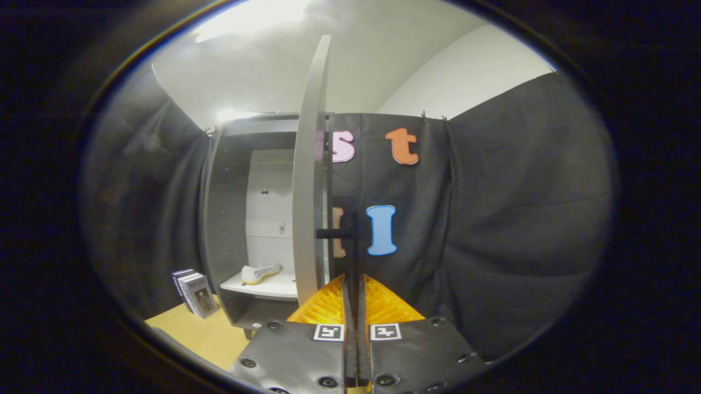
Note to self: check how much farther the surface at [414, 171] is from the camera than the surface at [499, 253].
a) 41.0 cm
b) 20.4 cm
a) 41.0 cm

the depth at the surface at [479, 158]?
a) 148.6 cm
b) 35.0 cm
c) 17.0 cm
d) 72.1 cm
d) 72.1 cm

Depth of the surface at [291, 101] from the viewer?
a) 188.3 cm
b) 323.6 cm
a) 188.3 cm

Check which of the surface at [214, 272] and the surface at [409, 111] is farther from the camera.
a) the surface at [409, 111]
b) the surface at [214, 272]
a) the surface at [409, 111]

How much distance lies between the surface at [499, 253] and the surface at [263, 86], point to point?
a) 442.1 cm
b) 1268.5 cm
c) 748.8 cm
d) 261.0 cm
d) 261.0 cm

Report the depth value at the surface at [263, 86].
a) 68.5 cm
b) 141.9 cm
b) 141.9 cm

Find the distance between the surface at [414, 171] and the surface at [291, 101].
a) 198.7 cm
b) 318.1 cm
a) 198.7 cm

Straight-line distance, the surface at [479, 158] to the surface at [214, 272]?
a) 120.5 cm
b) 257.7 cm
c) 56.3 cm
a) 120.5 cm

